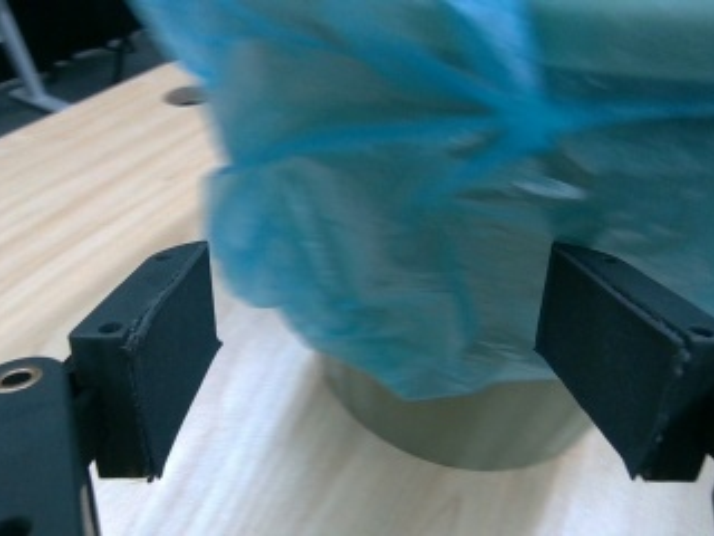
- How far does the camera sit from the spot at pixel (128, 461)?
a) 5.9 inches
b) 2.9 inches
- b)
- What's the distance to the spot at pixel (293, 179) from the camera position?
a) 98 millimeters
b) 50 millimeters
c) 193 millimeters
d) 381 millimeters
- a)
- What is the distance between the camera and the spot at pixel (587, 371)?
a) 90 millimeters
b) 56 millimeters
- a)
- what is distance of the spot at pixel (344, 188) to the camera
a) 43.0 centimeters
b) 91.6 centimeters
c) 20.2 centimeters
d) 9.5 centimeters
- d)
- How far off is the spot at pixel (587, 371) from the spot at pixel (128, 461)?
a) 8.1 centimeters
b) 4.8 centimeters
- a)
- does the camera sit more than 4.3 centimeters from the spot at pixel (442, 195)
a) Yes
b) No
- a)
